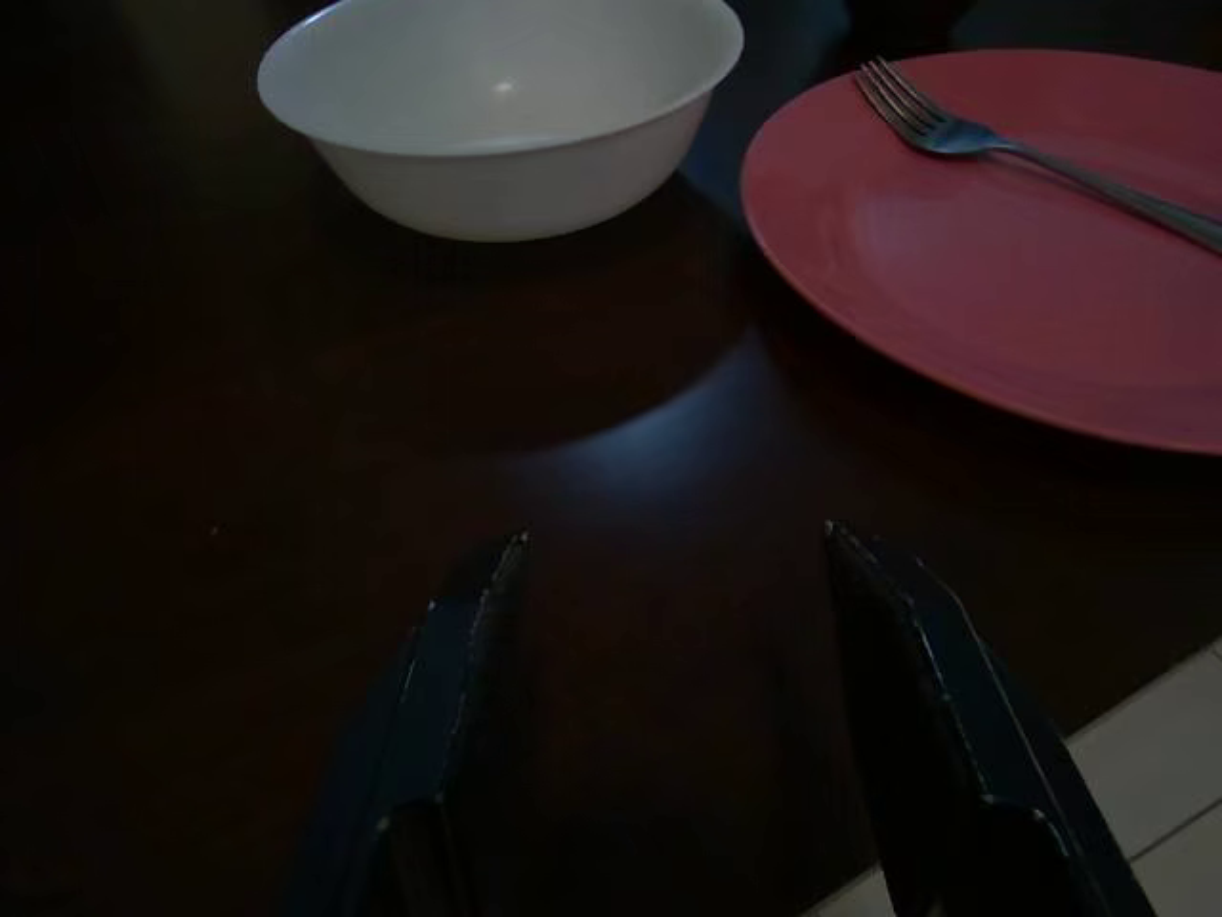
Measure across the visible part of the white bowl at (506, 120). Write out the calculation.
Real size ≈ 12.7 cm
Edge pixels: (279, 120), (699, 120)
Size in pixels = 699 − 279 = 420 px
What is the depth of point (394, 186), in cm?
23.2
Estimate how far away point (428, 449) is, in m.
0.210
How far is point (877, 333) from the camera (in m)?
0.208
